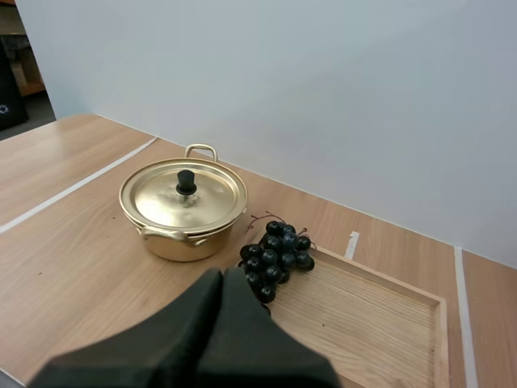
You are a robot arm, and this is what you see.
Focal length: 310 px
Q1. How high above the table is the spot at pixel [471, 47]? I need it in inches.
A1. It's 11.3 inches up.

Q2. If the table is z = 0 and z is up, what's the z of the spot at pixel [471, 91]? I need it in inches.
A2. It's 9.4 inches up.

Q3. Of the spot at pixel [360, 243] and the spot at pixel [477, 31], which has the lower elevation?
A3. It's the spot at pixel [360, 243].

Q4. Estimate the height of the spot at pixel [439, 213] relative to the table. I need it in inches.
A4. It's 2.0 inches up.

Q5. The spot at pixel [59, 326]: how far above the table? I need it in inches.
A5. Its height is 0.0 inches.

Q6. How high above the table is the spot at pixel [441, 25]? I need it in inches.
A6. Its height is 11.9 inches.

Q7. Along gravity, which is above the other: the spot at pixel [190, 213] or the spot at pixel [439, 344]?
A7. The spot at pixel [190, 213] is higher.

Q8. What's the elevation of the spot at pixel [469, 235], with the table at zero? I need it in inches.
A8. Its height is 1.2 inches.

